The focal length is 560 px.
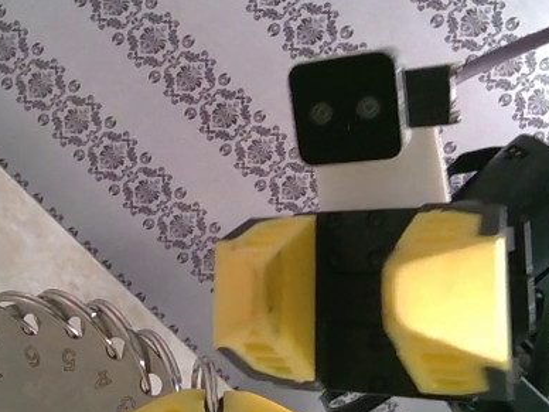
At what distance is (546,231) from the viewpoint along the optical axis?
0.269m

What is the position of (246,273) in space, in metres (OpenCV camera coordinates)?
(-0.008, 0.019, 0.152)

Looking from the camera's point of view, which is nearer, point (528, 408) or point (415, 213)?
point (415, 213)

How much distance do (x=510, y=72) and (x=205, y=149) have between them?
13.93 inches

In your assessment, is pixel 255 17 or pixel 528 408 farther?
pixel 255 17

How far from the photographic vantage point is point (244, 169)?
0.668 m

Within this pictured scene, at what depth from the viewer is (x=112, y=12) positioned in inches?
24.56

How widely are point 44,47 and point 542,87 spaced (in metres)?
0.571

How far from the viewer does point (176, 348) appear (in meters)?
0.598

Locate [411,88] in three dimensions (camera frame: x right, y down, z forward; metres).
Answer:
(0.051, -0.044, 0.217)

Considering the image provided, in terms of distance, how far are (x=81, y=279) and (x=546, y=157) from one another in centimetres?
42.1

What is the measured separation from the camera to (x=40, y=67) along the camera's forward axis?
0.632 meters

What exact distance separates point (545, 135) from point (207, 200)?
1.303 ft

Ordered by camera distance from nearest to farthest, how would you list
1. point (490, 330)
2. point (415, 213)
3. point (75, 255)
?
point (490, 330) < point (415, 213) < point (75, 255)

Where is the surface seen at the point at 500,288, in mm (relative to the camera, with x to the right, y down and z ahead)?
(56, 21, 145)

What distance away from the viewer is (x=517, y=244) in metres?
0.210

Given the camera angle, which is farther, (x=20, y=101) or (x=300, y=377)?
(x=20, y=101)

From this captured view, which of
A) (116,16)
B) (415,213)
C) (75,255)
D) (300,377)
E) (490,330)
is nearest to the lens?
(490,330)

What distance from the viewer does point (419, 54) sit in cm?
64.9

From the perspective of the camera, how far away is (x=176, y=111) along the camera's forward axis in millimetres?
650

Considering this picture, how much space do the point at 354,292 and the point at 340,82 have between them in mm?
79

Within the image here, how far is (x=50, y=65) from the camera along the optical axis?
633 mm

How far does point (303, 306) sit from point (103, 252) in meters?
0.542
